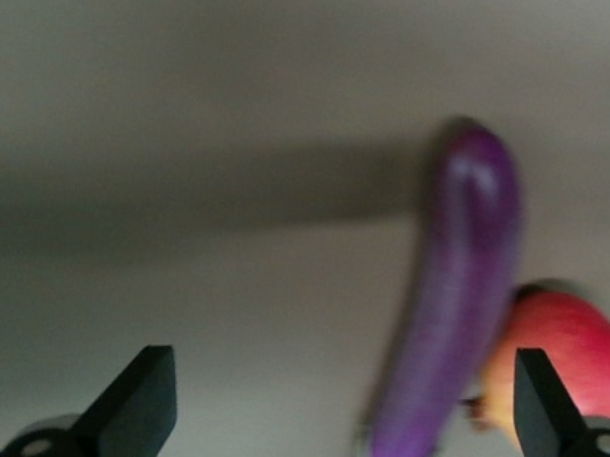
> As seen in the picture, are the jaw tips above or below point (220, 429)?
above
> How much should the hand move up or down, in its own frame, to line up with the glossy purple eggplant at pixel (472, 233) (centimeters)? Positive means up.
2.1
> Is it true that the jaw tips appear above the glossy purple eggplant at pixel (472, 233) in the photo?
no
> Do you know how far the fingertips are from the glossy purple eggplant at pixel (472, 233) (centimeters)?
8.3
